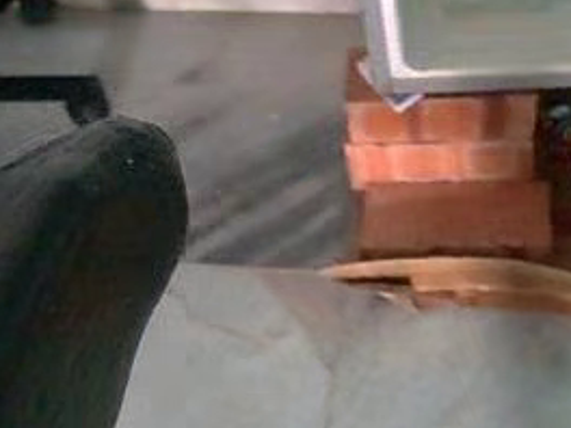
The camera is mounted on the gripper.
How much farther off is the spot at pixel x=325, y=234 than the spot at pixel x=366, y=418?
167 mm.
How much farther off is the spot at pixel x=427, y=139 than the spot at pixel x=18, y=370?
873 mm.
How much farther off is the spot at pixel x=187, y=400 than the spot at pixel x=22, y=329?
883 mm.
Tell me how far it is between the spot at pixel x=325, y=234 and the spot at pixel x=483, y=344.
242 mm.
